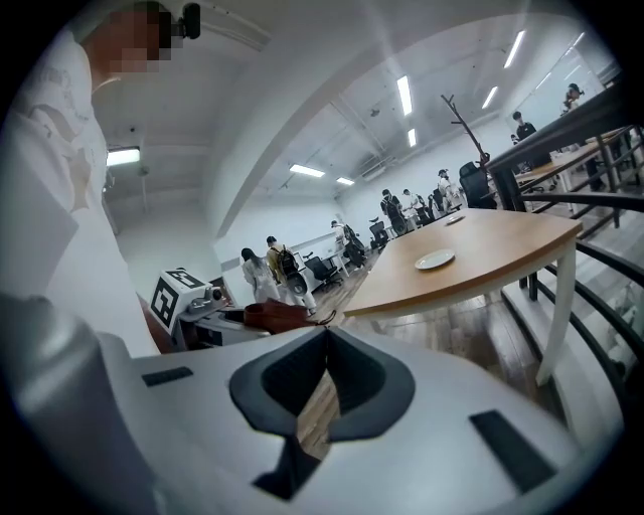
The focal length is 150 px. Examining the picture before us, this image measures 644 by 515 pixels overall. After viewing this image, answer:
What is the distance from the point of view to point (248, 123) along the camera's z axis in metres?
1.327

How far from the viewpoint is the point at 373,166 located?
5.151m

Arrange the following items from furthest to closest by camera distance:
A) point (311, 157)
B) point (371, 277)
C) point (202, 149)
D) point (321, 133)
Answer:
point (311, 157) > point (321, 133) > point (202, 149) > point (371, 277)

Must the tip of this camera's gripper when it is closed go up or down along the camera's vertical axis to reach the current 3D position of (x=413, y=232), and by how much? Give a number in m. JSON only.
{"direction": "up", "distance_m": 0.254}

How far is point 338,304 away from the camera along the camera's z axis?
8.758ft

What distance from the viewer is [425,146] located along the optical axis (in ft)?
13.667

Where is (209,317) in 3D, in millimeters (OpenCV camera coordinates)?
(-162, 87, 174)

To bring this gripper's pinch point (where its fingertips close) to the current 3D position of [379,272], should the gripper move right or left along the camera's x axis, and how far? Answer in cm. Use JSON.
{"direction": "right", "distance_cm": 28.0}

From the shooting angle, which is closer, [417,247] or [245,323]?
[245,323]

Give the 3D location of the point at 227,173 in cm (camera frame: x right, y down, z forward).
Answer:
(-136.7, -114.4, 176.5)

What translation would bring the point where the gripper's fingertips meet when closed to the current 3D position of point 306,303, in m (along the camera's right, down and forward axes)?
(-0.356, 0.857, 2.674)

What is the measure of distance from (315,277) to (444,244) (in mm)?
3687

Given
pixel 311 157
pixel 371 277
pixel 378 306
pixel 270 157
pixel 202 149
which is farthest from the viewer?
pixel 311 157

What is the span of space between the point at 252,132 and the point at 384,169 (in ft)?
17.266

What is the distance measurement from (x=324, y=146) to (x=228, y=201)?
9.483 feet

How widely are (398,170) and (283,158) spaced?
4.261m

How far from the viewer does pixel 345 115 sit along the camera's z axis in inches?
104.01

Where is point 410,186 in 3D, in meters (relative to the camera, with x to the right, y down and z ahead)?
(3.102, -2.524, 4.902)

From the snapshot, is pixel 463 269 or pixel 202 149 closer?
pixel 463 269

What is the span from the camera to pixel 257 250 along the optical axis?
3.261 metres

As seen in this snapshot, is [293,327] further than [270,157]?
No

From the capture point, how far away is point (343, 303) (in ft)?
8.607

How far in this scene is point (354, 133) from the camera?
132.87 inches

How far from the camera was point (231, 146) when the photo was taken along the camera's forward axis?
157.5 cm

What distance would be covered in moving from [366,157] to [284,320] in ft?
19.913

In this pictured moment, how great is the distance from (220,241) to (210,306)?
318.4cm

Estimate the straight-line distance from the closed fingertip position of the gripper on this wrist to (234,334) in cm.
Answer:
12.0
